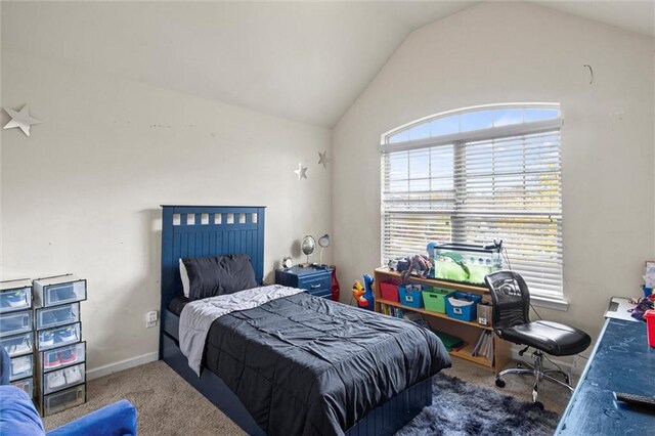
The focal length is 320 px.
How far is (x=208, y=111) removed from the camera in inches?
132

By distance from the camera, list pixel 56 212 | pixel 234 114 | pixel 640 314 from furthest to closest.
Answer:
pixel 234 114 → pixel 56 212 → pixel 640 314

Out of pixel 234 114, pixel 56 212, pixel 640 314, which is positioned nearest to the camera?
pixel 640 314

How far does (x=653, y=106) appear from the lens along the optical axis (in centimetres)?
233

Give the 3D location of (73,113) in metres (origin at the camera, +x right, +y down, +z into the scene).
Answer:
(-2.02, -0.83, 2.57)

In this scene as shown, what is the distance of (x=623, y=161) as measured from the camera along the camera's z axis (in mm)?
2449

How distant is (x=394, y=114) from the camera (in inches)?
150

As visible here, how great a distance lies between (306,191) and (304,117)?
0.95m

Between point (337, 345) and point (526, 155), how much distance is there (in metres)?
2.43

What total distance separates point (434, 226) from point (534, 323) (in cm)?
135

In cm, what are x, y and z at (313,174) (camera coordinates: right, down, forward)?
(-19, -59, 436)

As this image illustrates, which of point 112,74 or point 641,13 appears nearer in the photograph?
point 641,13

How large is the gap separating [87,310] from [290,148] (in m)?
2.64

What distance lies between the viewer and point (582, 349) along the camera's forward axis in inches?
88.7

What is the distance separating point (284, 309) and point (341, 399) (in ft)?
3.67

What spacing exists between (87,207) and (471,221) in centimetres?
348

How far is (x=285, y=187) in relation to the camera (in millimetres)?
4051

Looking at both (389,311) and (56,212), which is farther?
(389,311)

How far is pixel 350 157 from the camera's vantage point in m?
4.31

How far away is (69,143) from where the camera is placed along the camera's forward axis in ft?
8.39

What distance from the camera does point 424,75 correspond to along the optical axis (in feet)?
11.6

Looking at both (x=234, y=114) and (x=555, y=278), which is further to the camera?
(x=234, y=114)

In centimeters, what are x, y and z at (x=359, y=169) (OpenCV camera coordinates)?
(42, -63, 420)
